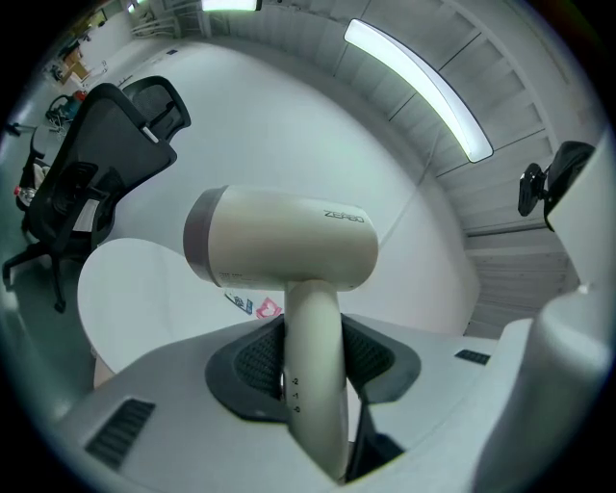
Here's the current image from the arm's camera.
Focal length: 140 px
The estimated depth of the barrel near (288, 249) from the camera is 9.1 centimeters.
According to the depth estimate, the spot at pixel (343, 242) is 9.6 centimeters from the camera.
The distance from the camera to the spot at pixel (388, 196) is 91.2 centimeters.
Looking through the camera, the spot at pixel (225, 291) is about 55.6 centimeters away.
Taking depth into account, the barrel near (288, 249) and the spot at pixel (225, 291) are 60.9 centimeters apart.
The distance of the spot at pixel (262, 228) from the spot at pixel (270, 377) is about 9.8 centimeters.
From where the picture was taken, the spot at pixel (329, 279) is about 10.0 centimeters away.
